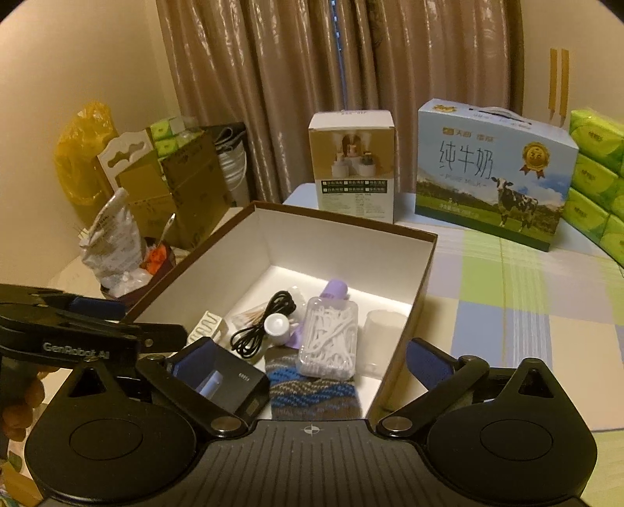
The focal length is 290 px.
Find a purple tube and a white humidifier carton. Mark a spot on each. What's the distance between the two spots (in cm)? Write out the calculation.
Purple tube: at (336, 289), depth ≈ 37.1 cm
White humidifier carton: at (358, 139), depth ≈ 40.8 cm
Gap across the image ≈ 22.5 cm
Depth gap = 40.8 − 37.1 = 3.7 cm
Total distance = √(gap across the image² + depth gap²) = √(22.5² + 3.7²) = 22.8 cm
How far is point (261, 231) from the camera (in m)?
0.415
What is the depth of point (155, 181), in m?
0.902
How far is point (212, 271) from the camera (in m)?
0.350
